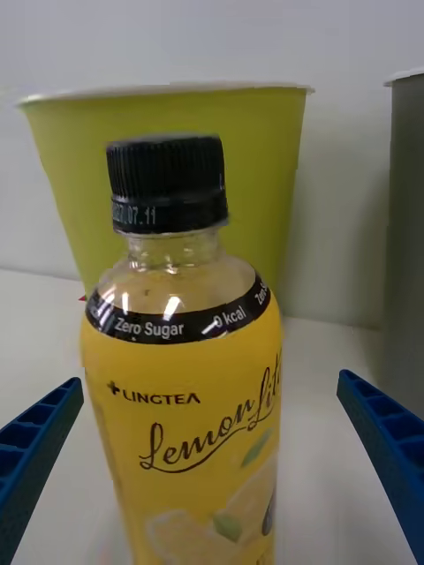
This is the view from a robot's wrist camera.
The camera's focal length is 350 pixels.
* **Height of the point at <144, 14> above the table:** 12.2 inches.
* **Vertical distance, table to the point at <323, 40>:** 10.6 inches.
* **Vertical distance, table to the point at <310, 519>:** 0.0 inches.
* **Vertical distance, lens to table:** 8.3 inches.
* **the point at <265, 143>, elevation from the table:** 7.8 inches.
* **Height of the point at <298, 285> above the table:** 1.5 inches.
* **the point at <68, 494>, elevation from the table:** 0.0 inches.
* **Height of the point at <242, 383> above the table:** 6.0 inches.
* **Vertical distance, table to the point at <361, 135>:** 7.7 inches.
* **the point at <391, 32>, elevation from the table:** 10.5 inches.
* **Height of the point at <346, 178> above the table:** 6.2 inches.
